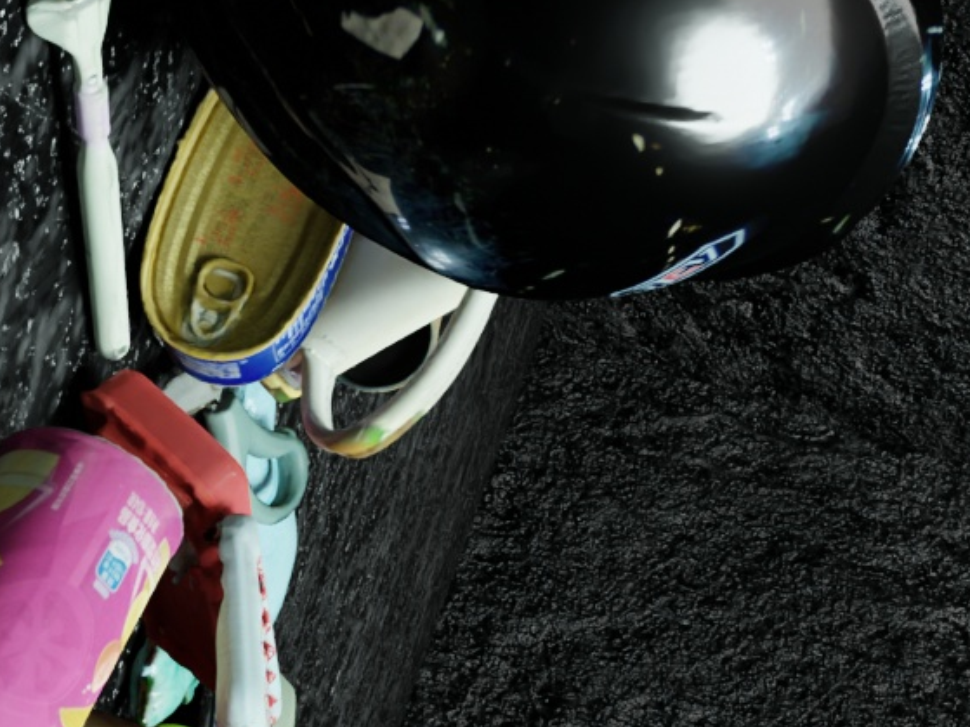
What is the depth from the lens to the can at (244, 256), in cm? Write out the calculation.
Edge pixels: (210, 93), (236, 385)
Physical size across the view ≈ 11.9 cm
Size in pixels = √((236 - 210)² + (385 - 93)²) = 293 px
Focal length ≈ 1590 px
Depth = focal length · physical size / size in pixels = 1590 · 11.9 / 293 = 64.6 cm
